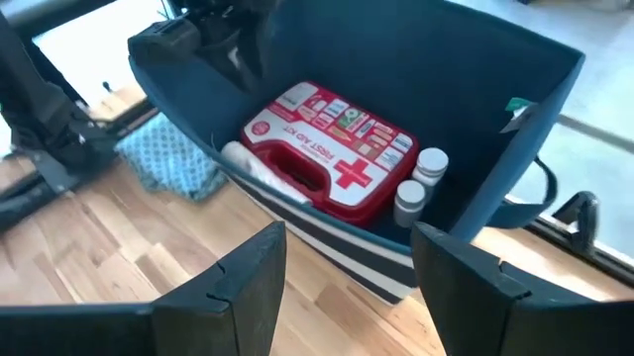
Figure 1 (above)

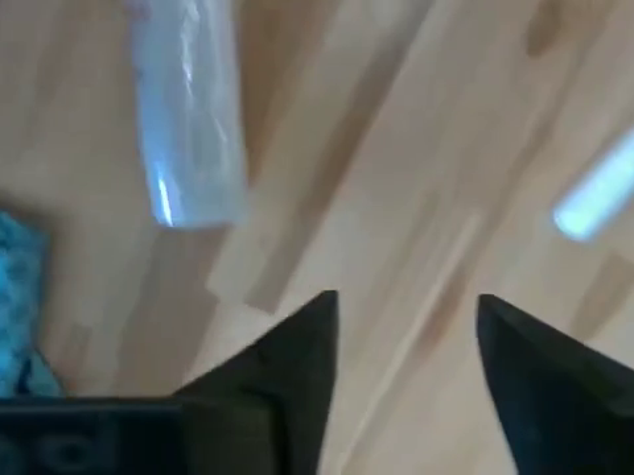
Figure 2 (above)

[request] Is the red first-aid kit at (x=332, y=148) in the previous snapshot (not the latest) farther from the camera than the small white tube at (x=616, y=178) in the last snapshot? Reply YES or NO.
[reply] YES
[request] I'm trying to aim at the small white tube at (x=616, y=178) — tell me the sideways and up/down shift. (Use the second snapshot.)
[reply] Right by 135 mm, up by 3 mm
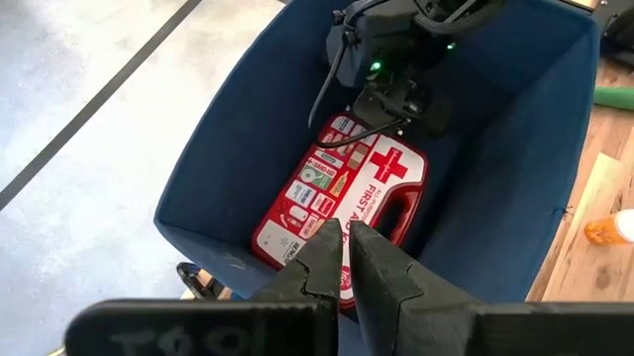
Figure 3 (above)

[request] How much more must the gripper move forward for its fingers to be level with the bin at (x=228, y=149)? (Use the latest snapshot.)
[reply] 224 mm
